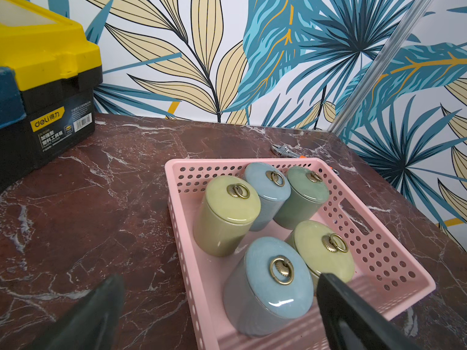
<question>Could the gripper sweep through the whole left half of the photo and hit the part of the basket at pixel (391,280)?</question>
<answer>no</answer>
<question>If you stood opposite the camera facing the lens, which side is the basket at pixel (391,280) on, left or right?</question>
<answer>left</answer>
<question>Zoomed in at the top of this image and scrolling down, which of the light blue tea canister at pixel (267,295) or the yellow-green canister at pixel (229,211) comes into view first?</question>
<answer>the yellow-green canister</answer>
